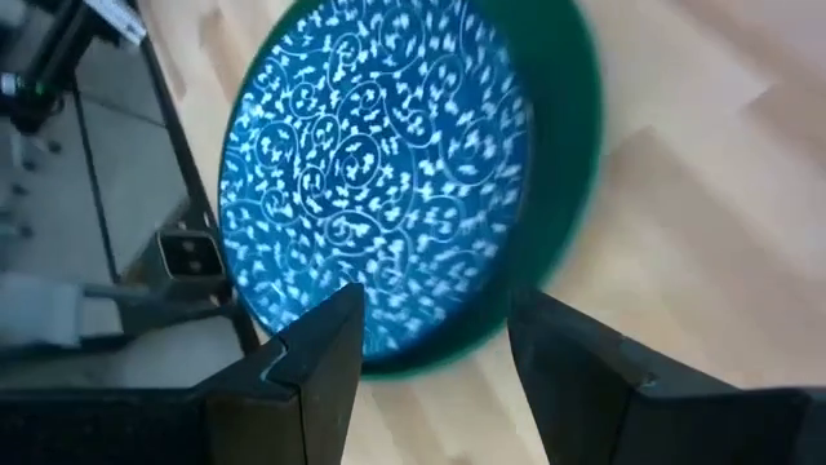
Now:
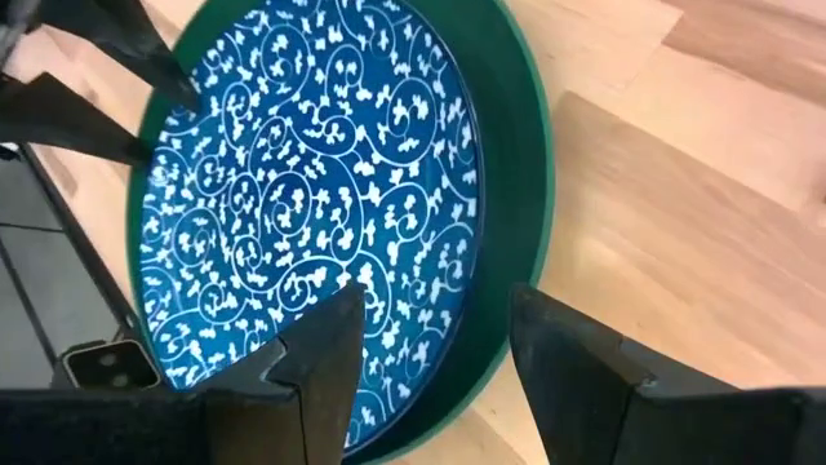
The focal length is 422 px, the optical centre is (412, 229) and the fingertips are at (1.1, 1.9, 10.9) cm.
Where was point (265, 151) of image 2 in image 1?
[355, 106]
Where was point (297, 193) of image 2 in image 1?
[369, 156]
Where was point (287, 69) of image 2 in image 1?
[399, 45]
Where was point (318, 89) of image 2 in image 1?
[417, 79]
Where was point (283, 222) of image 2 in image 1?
[349, 173]
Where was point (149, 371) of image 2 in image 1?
[216, 265]
